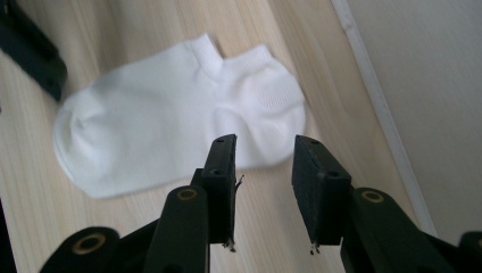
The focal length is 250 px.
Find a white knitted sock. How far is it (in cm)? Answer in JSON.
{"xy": [139, 124], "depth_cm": 16.1}
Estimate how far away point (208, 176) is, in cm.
7.1
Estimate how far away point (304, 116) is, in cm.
15.6
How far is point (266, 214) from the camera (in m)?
0.152
